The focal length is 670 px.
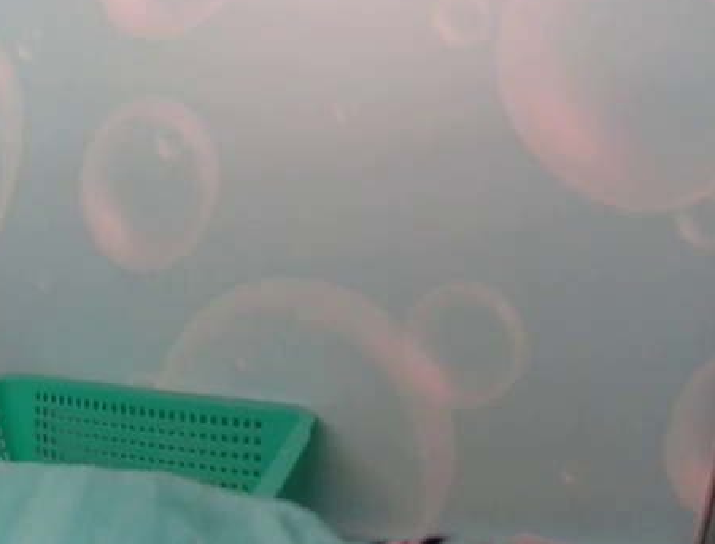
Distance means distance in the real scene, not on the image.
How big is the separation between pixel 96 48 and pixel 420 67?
0.32 m

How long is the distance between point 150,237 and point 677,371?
480mm

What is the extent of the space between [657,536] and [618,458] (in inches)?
3.53

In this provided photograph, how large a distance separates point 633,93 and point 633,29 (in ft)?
0.19

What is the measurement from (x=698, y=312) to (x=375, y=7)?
375 millimetres

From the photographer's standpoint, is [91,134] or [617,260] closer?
[617,260]

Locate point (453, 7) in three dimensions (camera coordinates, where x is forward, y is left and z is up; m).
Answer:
(0.526, -0.074, 0.223)

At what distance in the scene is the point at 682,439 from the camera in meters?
0.52

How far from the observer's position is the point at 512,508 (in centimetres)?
54.9

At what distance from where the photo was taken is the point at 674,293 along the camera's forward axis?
19.96 inches

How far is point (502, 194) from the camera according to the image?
1.740ft

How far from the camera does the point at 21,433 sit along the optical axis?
597mm

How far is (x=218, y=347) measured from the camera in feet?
1.93

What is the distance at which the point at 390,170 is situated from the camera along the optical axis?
21.54 inches

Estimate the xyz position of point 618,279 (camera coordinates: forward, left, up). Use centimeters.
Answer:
(51.6, -21.1, -0.4)

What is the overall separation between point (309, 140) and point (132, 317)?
23.2 cm

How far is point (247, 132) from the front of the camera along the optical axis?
569mm

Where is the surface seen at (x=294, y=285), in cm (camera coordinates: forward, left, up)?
(57.1, 5.4, -1.1)

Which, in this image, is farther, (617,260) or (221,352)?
(221,352)

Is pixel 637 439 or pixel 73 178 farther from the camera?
pixel 73 178

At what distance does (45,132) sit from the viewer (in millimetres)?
613
